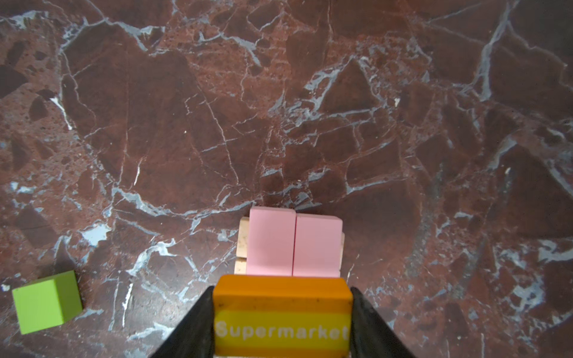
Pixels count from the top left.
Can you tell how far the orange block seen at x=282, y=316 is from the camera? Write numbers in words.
Three inches
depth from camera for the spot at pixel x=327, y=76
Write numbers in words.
Six inches
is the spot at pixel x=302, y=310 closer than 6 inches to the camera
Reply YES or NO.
YES
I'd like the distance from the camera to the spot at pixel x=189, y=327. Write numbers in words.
Three inches
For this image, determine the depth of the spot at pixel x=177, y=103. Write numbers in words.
Six inches
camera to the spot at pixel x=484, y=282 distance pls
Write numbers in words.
Six inches
